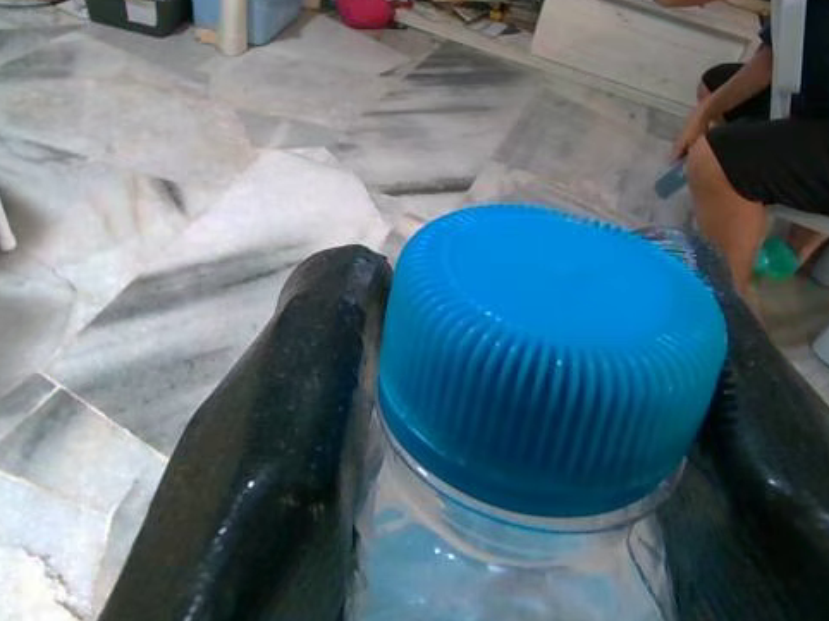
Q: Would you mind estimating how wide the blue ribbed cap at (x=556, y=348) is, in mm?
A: About 30 mm across.
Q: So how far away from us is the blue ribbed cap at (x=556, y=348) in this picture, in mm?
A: I'd estimate 56 mm.
